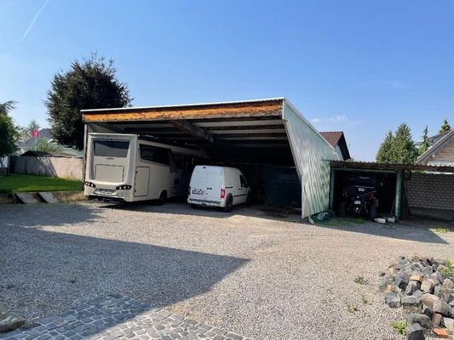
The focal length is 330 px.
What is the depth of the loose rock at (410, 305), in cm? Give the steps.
Edge pixels: (401, 304), (420, 304)
Real size ≈ 25.7 cm
Size in the image = 420 − 401 = 19 px
Distance = focal length × real size / size in the image = 330 × 25.7 / 19 = 446.4 cm
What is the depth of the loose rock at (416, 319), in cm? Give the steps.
Edge pixels: (405, 316), (432, 323)
Real size ≈ 34.2 cm
Size in the image = √((432 − 405)² + (323 − 316)²) = 28 px
Distance = focal length × real size / size in the image = 330 × 34.2 / 28 = 403.1 cm
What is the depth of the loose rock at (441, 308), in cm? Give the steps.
Edge pixels: (433, 304), (450, 310)
Real size ≈ 24.5 cm
Size in the image = √((450 − 433)² + (310 − 304)²) = 18 px
Distance = focal length × real size / size in the image = 330 × 24.5 / 18 = 449.2 cm
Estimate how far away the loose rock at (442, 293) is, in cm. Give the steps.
Edge pixels: (434, 288), (449, 297)
Real size ≈ 24.6 cm
Size in the image = √((449 − 434)² + (297 − 288)²) = 17 px
Distance = focal length × real size / size in the image = 330 × 24.6 / 17 = 477.5 cm
